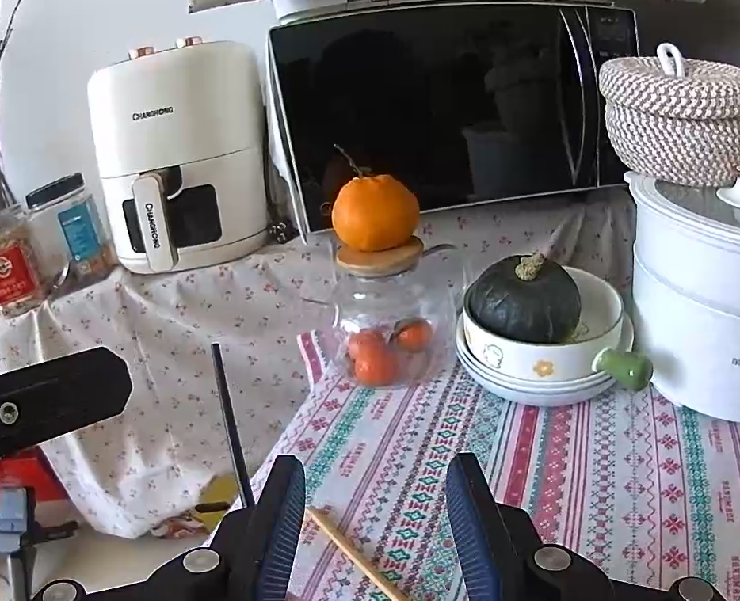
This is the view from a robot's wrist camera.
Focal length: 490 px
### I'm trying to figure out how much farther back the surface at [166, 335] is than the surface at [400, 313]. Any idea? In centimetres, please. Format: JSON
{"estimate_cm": 15.0}

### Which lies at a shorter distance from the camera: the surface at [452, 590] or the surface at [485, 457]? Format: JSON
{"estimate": "surface at [452, 590]"}

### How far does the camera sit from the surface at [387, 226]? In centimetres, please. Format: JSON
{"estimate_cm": 43.5}

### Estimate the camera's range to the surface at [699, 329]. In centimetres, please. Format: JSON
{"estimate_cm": 32.3}

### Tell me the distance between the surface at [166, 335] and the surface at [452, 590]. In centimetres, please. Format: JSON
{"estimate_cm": 50.5}

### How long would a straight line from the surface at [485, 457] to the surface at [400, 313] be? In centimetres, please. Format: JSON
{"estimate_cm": 16.6}

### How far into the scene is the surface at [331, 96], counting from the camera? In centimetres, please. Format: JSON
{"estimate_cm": 49.1}

